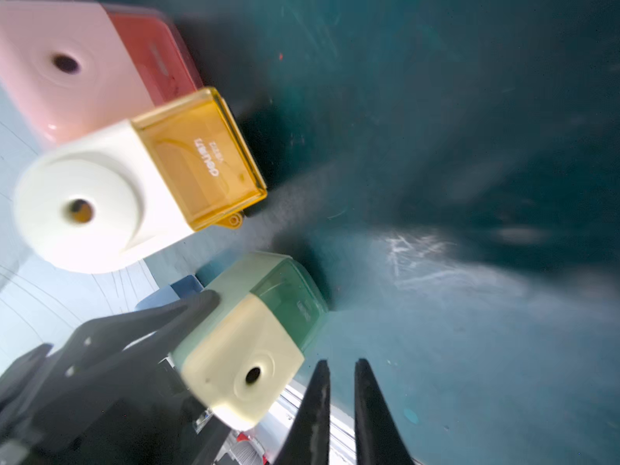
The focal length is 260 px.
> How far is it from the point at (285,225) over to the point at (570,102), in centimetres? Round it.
roughly 14 cm
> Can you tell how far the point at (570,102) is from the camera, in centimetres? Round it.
roughly 6 cm
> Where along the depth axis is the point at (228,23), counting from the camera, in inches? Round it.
roughly 5 in
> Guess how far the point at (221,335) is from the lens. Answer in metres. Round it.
roughly 0.13 m
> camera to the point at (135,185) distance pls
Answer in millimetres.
roughly 104 mm
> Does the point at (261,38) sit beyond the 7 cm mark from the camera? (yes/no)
yes
